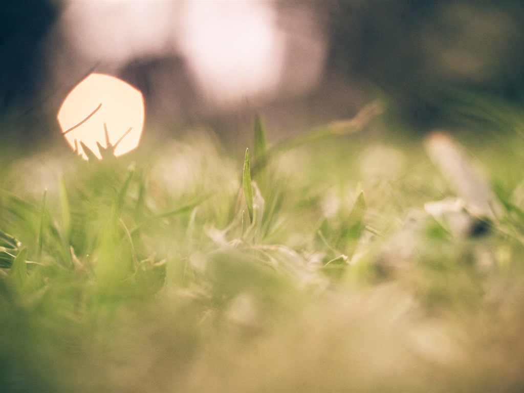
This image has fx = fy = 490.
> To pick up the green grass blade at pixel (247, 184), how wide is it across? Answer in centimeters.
0.3 cm
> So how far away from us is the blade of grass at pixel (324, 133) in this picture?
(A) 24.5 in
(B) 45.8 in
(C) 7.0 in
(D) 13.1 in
C
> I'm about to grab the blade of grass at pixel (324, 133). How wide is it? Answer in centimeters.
0.5 cm
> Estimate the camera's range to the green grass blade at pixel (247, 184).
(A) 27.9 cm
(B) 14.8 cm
B
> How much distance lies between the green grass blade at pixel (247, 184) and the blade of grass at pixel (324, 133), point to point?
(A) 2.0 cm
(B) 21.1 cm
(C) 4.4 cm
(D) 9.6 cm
C
